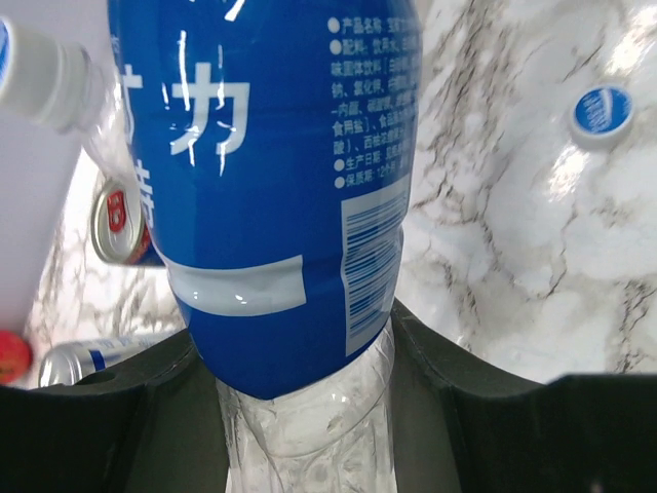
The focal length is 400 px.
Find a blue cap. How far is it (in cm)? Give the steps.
Pixel: (603, 113)
Edges: (602, 86), (602, 148)
Span in pixels = 148 - 86 = 62 px
Real span ≈ 3.4 cm
Distance from the camera = focal length · real span / span in pixels = 400 · 3.4 / 62 = 21.9 cm
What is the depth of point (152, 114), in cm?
6.2
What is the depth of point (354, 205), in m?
0.071
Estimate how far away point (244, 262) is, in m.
0.069
